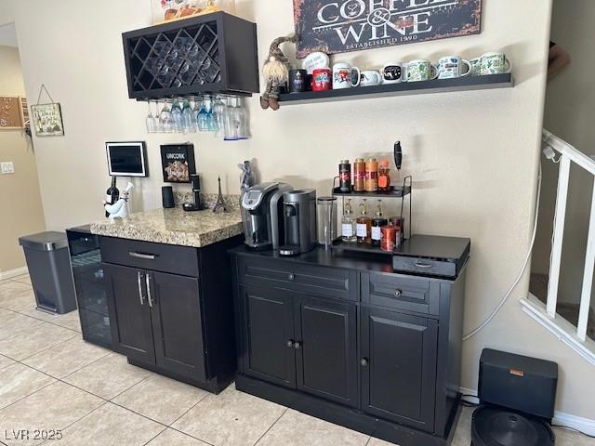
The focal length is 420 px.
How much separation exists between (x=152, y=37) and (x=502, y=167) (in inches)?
83.6

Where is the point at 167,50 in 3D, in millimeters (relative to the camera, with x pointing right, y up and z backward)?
(-790, 1051, -2547)

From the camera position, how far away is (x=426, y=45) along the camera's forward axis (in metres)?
2.06

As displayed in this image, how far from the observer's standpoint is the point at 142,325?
2512mm

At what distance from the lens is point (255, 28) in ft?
8.20

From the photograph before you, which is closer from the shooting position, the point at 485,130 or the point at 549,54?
the point at 485,130

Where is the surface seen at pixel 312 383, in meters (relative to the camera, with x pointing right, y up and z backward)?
(0.08, -0.83, -2.17)

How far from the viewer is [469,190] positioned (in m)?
2.08

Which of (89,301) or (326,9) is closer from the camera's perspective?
(326,9)

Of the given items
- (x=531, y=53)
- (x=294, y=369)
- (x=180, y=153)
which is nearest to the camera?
(x=531, y=53)

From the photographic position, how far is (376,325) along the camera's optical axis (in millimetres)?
1931

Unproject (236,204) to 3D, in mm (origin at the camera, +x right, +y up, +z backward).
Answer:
(-414, 123, -2844)

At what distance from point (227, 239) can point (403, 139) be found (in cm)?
110

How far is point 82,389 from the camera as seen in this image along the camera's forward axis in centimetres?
250

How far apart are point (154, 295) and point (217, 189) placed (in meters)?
0.89

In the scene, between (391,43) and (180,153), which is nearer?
(391,43)

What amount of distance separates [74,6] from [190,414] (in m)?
3.13

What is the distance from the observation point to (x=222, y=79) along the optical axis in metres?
2.32

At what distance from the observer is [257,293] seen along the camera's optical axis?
2234mm

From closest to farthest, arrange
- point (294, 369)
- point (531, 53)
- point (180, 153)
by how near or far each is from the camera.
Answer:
point (531, 53)
point (294, 369)
point (180, 153)

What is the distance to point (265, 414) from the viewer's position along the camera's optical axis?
7.28 ft

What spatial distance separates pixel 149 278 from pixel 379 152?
4.83 feet

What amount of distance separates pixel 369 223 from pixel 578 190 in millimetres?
1570
